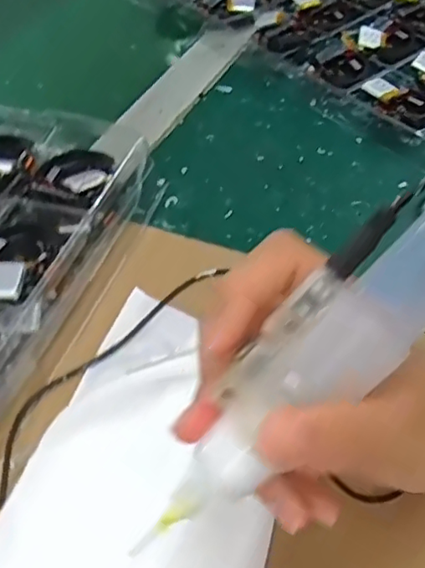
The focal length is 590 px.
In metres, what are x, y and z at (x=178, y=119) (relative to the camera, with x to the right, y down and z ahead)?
(-0.024, -0.127, 0.462)

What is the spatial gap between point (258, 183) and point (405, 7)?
0.808ft

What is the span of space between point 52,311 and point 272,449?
210 mm

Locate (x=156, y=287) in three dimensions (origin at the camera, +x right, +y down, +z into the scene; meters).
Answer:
(-0.032, 0.002, 0.356)

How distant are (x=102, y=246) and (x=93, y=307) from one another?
1.52 inches

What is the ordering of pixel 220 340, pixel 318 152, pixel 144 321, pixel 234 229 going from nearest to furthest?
1. pixel 220 340
2. pixel 144 321
3. pixel 234 229
4. pixel 318 152

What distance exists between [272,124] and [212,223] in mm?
114

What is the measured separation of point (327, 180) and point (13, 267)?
8.37 inches

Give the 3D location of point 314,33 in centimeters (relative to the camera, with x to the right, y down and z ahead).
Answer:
(8.9, -21.4, 49.9)

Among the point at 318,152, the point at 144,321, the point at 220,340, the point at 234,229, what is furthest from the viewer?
the point at 318,152

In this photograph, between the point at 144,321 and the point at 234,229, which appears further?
the point at 234,229

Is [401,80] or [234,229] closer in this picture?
[234,229]

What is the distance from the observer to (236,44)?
1.702 feet

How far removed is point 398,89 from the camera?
43.8 centimetres

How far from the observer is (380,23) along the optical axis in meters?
0.50

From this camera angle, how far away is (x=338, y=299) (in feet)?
0.58

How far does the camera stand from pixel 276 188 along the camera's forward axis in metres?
0.41

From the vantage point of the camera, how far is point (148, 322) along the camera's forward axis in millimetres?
341

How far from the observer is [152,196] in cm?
41.1

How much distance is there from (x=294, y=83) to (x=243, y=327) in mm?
340

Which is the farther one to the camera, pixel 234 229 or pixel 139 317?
pixel 234 229

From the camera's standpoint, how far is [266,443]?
16.3 centimetres

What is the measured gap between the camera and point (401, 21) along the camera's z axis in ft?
1.63
